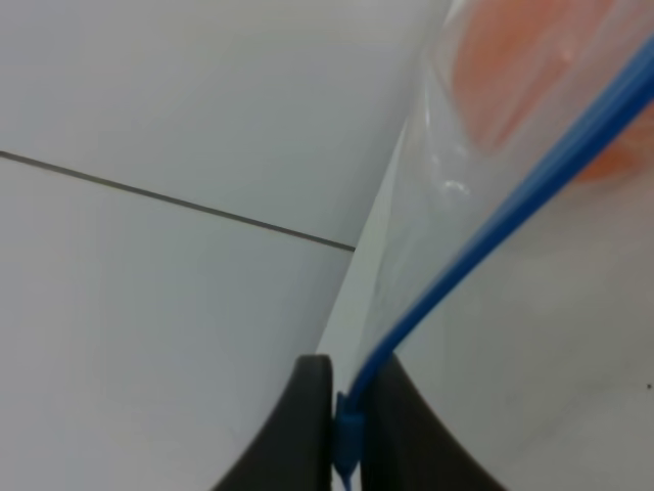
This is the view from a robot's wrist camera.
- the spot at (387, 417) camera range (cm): 9.6
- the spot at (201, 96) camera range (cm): 35.1
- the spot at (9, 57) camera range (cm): 33.7
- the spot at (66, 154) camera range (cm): 35.9
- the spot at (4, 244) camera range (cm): 38.4
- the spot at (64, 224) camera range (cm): 38.2
